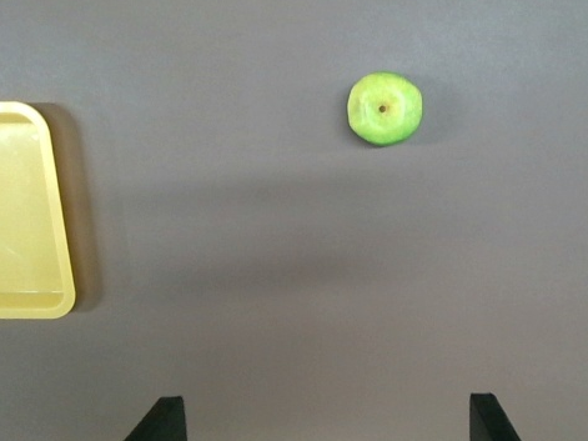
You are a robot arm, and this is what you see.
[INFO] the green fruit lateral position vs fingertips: 40 millimetres to the right
